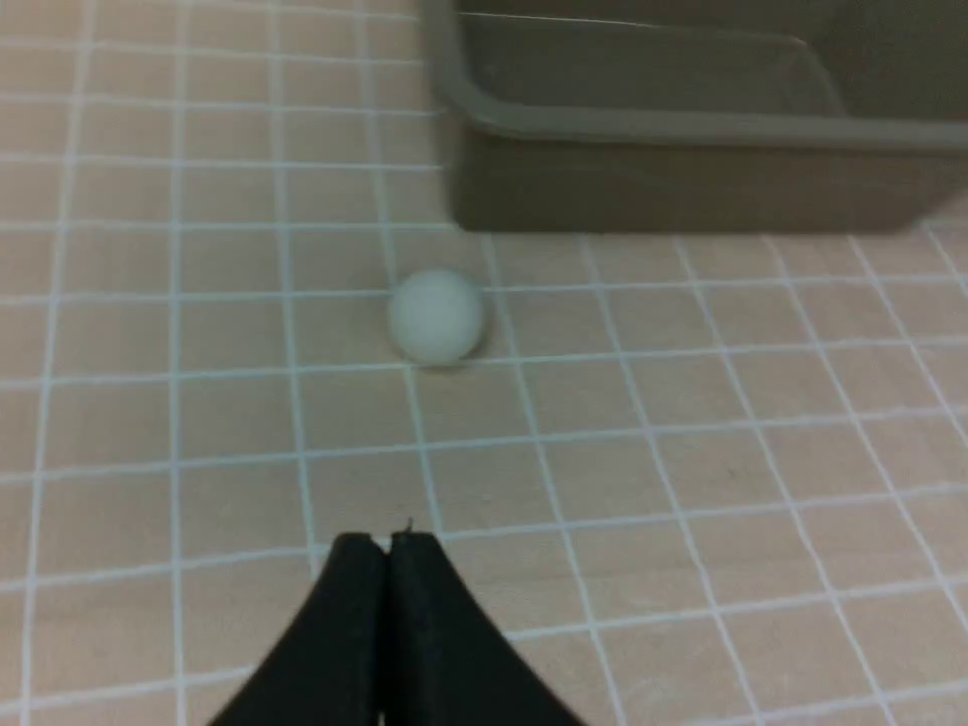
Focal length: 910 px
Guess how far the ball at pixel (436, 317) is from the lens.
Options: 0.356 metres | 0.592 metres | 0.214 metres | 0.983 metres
0.356 metres
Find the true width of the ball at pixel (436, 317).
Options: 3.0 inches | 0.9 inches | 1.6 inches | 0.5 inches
1.6 inches
